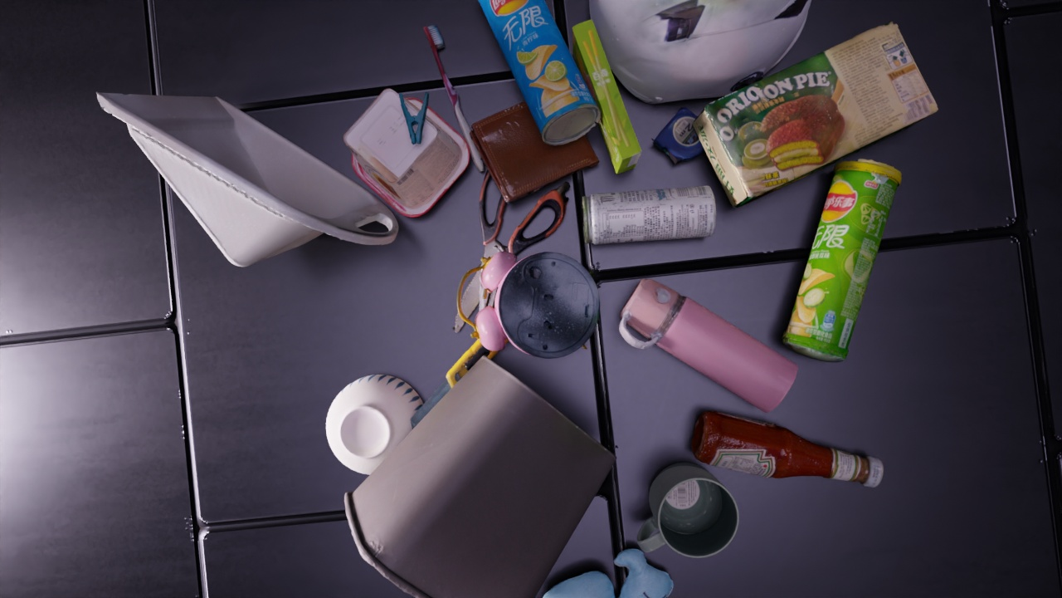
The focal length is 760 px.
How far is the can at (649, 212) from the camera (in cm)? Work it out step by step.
Opposite edges: (584, 220), (715, 210)
True span parallel to the image plane ≈ 15.0 cm
Span in pixels = √((715 - 584)² + (220 - 210)²) = 131 px
Distance from the camera = focal length × true span / span in pixels = 760 × 15.0 / 131 = 87.0 cm
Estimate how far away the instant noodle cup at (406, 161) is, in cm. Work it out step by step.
Opposite edges: (362, 113), (447, 190)
True span parallel to the image plane ≈ 12.8 cm
Span in pixels = √((447 - 362)² + (190 - 113)²) = 115 px
Distance from the camera = focal length × true span / span in pixels = 760 × 12.8 / 115 = 84.6 cm
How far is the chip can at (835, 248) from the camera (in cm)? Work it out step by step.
Opposite edges: (873, 160), (812, 358)
True span parallel to the image plane ≈ 23.0 cm
Span in pixels = √((873 - 812)² + (358 - 160)²) = 207 px
Distance from the camera = focal length × true span / span in pixels = 760 × 23.0 / 207 = 84.4 cm
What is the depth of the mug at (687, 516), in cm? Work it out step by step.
Opposite edges: (642, 525), (738, 525)
True span parallel to the image plane ≈ 10.5 cm
Span in pixels = 738 - 642 = 96 px
Distance from the camera = focal length × true span / span in pixels = 760 × 10.5 / 96 = 83.1 cm
